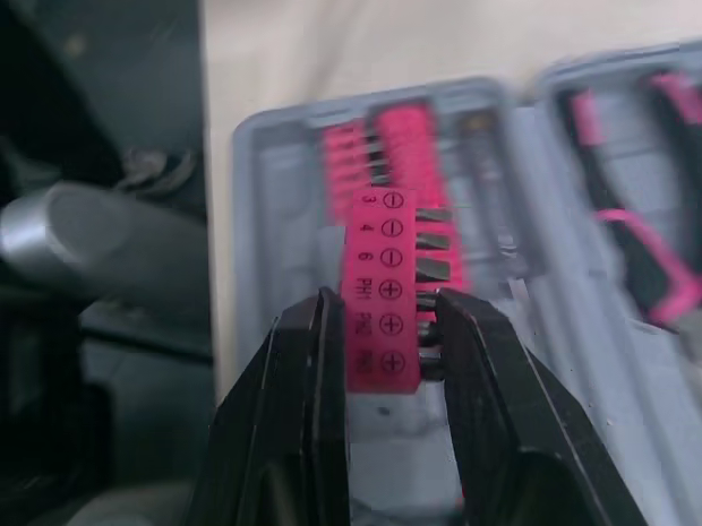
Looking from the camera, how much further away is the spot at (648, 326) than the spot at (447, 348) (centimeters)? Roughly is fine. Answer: approx. 6 cm
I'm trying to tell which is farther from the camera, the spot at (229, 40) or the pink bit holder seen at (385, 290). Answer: the spot at (229, 40)
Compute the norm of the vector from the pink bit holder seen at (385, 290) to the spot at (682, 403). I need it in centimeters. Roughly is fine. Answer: approx. 11 cm
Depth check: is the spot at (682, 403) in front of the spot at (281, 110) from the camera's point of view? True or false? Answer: true
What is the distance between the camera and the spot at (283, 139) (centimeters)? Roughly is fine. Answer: approx. 20 cm
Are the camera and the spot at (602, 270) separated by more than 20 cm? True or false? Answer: false
